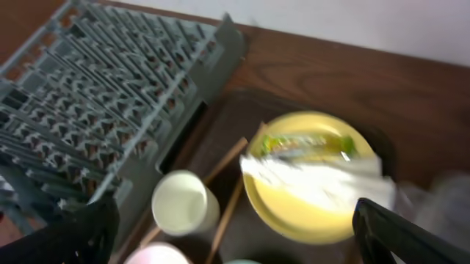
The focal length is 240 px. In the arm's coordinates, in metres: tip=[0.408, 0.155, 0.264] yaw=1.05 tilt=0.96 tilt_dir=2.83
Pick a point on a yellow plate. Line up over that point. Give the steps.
Yellow plate: at (302, 222)
Going straight down, the gripper lands at: (290, 247)
Error right in the image ≈ 0.020 m
Error up in the image ≈ 0.031 m
Image right, in the arm's axes = (cos(yaw), sin(yaw)) = (cos(1.05), sin(1.05)) = (0.498, 0.867)
Image up, in the arm's axes = (-sin(yaw), cos(yaw)) = (-0.867, 0.498)
Move = error right * image right + error up * image up = 0.020 * (0.498, 0.867) + 0.031 * (-0.867, 0.498) = (-0.017, 0.033) m
New position = tip + move = (0.408, 0.155) + (-0.017, 0.033) = (0.391, 0.188) m
Length of the move = sqrt((-0.017)^2 + 0.033^2) = 0.037 m
Already lined up (within 0.02 m)? 0.037 >= 0.02, so no
